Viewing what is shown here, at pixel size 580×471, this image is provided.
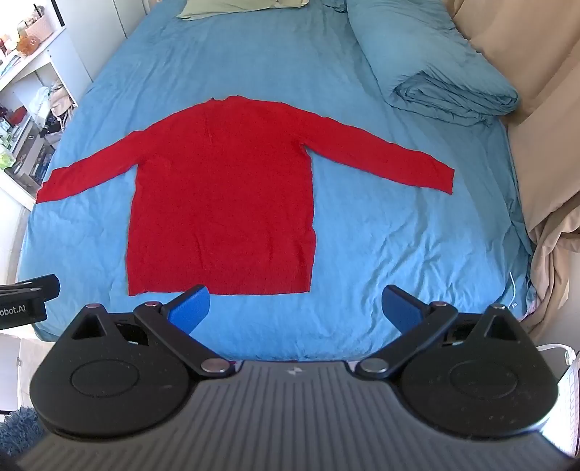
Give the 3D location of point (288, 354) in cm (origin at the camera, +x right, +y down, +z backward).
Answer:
(-1.3, 22.1, -45.7)

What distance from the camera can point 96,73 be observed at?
93.1cm

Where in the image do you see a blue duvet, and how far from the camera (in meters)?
(446,73), 0.556 meters

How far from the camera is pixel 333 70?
773mm

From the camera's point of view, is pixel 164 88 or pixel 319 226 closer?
pixel 319 226

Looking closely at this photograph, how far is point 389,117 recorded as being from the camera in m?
0.670

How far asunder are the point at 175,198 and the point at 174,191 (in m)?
0.018

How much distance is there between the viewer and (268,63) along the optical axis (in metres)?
0.812

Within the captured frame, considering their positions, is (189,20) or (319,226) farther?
(189,20)

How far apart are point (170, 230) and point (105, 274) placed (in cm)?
19.6

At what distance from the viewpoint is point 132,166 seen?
0.631m

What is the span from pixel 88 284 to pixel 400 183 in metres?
0.774

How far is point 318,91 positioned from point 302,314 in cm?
62.2

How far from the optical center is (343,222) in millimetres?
553

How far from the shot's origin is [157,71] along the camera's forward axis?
83.1cm

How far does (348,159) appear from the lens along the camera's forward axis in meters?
0.613

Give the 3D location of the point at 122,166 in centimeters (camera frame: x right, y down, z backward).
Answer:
(-47.7, -18.2, -62.5)
